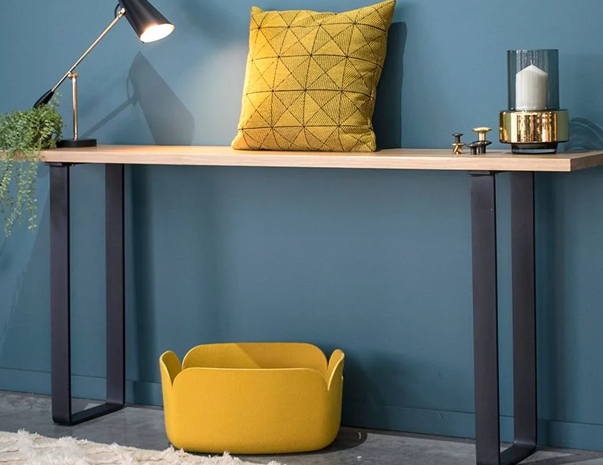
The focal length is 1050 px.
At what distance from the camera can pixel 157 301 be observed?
10.9 ft

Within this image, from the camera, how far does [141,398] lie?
334cm

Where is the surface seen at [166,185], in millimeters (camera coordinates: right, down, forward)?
(-418, -144, 3268)

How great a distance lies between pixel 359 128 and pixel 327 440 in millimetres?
832

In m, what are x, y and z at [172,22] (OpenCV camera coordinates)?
(-0.39, -0.64, 3.20)

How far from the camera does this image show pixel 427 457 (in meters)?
2.77

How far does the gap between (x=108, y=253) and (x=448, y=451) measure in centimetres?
121

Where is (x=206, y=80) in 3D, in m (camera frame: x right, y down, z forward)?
(-0.29, -0.46, 3.17)

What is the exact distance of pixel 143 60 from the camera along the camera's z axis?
3253mm

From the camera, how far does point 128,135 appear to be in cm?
330

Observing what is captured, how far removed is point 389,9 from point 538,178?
0.60 metres

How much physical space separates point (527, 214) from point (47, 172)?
1584mm

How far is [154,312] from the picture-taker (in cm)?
332

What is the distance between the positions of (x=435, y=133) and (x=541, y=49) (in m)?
0.36

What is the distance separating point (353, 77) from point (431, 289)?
0.63 meters

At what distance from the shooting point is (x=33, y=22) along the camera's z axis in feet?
11.1

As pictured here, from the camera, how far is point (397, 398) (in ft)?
9.94

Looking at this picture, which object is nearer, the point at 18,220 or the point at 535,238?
the point at 535,238

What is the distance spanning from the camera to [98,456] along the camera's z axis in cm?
277
